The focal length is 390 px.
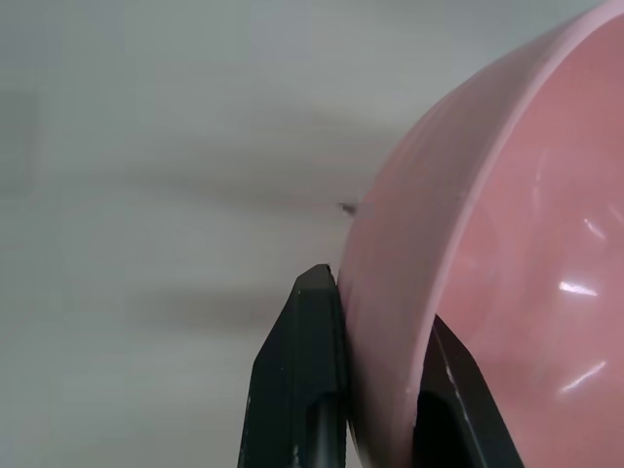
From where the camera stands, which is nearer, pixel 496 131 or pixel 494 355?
pixel 496 131

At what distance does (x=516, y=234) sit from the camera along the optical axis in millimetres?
141

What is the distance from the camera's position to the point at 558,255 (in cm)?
14.6

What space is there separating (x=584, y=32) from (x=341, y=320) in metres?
0.059

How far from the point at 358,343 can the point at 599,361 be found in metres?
0.146

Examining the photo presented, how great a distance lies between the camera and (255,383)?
6.1cm

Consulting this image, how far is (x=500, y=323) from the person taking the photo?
14.5 cm

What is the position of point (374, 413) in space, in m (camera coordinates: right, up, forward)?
(0.011, -0.029, 0.060)

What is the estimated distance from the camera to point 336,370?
0.061m

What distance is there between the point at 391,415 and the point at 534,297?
11.9 centimetres

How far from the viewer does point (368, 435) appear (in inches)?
2.41

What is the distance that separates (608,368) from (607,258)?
4.6 cm

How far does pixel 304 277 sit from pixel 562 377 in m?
0.133

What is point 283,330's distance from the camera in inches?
2.72

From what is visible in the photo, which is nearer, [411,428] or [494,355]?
[411,428]

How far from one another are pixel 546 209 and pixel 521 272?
0.083 feet

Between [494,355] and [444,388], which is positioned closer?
[444,388]

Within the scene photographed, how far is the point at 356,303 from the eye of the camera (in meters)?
0.068

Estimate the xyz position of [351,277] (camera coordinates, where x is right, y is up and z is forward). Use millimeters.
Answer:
(9, -8, 74)

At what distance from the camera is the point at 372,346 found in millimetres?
62

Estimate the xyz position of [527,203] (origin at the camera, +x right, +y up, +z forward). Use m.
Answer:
(0.079, 0.011, 0.136)
